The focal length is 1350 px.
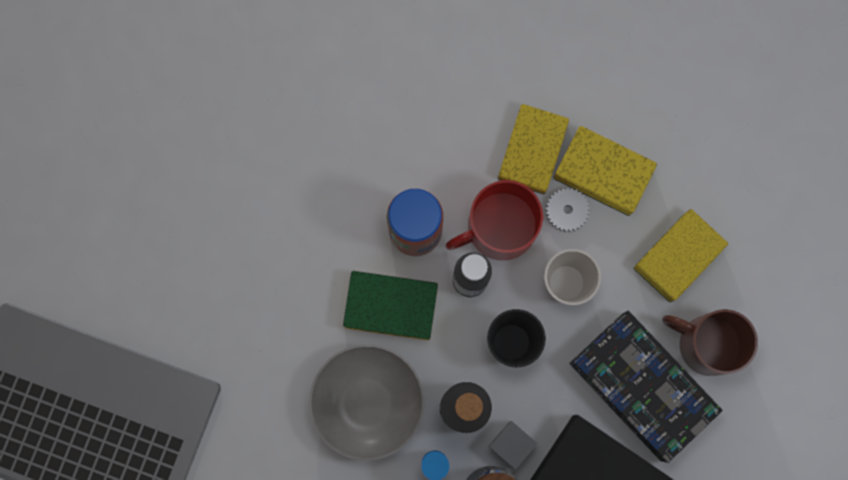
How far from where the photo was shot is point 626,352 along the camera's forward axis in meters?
1.67

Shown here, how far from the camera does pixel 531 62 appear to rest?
5.845 feet

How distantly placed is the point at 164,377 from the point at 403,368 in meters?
0.30

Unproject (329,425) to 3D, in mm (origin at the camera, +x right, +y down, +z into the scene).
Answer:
(-119, 234, 1705)

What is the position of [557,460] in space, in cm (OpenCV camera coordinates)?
(16.3, 26.9, 165.0)

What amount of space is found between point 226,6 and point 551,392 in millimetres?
661

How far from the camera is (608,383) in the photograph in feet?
5.48

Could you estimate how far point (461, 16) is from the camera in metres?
1.79

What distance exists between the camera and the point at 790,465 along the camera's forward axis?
1714mm

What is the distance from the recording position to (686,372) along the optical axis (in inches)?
65.80

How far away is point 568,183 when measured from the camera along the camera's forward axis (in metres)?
1.74

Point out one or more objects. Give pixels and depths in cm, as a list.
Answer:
- sponge [533,148]: 173.8 cm
- cylinder [435,465]: 162.5 cm

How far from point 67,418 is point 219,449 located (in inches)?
7.67

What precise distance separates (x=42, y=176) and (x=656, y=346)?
817 mm

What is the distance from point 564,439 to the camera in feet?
5.43
